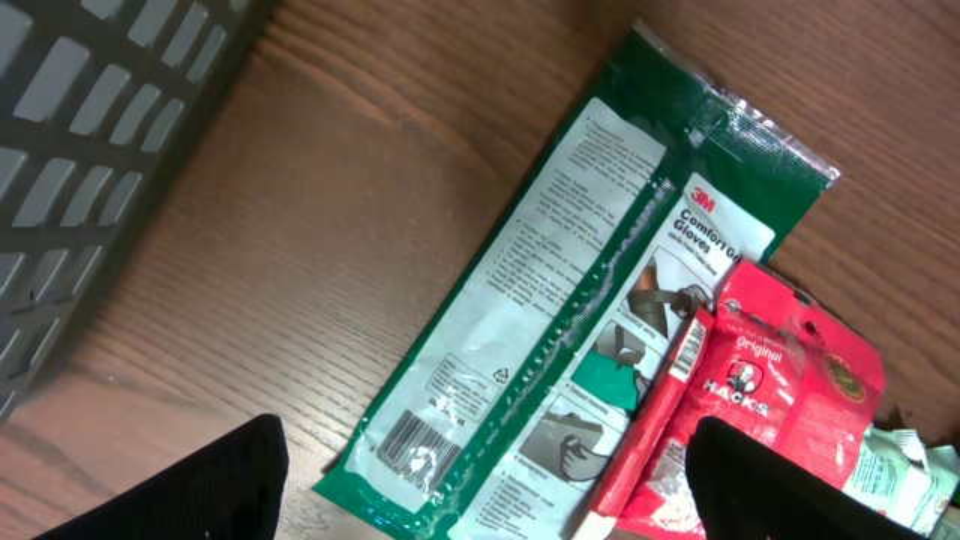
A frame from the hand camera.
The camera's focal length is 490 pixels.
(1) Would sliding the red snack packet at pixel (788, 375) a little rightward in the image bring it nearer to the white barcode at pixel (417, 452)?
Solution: no
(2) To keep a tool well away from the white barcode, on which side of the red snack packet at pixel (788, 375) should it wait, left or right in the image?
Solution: right
